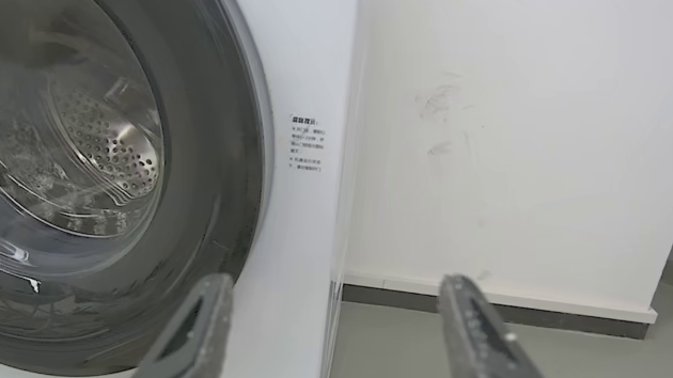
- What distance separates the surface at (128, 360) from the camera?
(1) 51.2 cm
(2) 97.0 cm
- 1
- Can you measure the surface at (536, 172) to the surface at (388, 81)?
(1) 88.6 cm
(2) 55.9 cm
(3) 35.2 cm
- 3
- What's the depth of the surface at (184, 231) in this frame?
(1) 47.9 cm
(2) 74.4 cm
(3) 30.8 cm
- 1
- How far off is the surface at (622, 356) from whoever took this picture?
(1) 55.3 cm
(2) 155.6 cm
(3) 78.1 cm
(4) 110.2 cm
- 4
